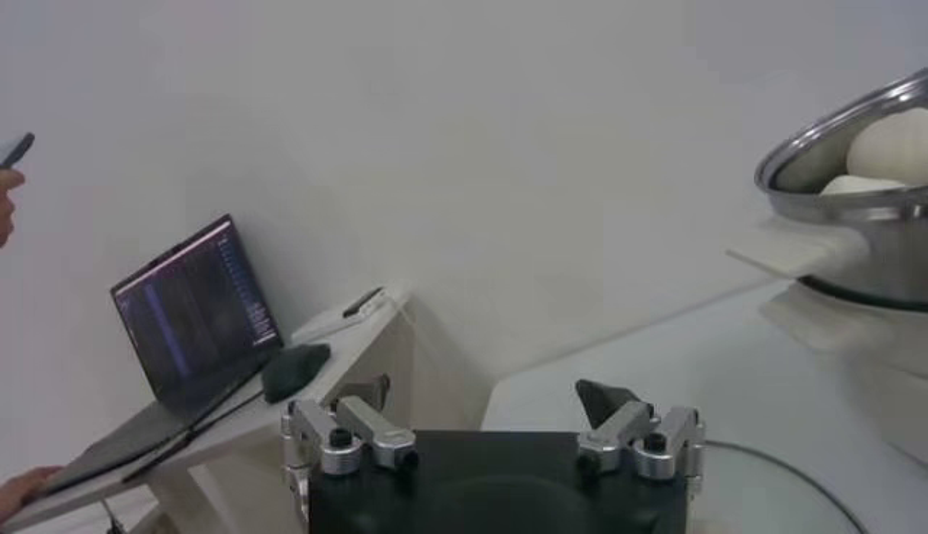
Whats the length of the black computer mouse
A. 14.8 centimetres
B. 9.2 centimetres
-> B.
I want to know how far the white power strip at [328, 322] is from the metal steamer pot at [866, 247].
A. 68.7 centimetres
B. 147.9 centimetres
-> A.
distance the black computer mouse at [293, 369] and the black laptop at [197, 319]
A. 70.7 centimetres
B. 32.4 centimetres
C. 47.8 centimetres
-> C.
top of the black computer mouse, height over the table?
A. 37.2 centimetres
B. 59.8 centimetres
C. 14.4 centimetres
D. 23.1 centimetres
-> D.
